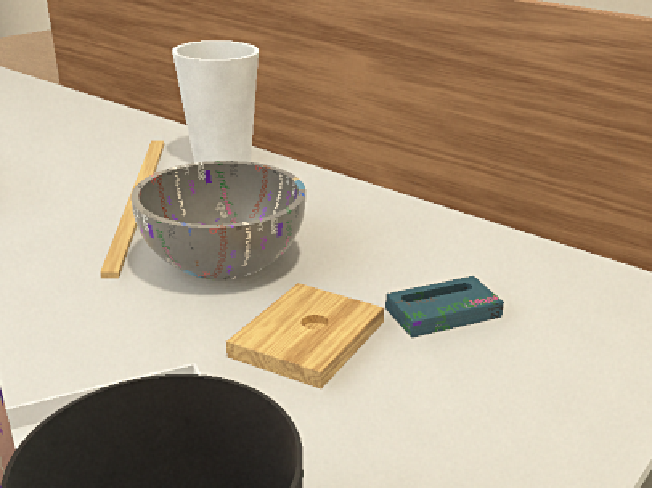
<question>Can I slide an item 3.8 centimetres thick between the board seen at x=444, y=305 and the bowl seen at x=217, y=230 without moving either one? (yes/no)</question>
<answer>yes</answer>
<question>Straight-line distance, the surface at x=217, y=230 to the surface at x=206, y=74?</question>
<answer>21.1 centimetres</answer>
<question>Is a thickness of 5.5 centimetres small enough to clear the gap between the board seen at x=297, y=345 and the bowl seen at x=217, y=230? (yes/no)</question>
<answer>no</answer>
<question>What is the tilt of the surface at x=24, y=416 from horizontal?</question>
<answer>89 degrees</answer>
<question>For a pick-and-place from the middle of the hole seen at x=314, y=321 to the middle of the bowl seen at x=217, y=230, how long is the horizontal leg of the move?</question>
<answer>11.5 centimetres</answer>
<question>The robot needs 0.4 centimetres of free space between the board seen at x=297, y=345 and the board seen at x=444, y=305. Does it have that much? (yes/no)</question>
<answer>yes</answer>
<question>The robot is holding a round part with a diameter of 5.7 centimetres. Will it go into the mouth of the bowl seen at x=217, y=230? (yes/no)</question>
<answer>yes</answer>
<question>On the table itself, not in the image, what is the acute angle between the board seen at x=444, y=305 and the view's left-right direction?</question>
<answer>22 degrees</answer>
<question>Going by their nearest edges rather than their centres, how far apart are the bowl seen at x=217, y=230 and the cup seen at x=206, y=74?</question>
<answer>10.0 centimetres</answer>
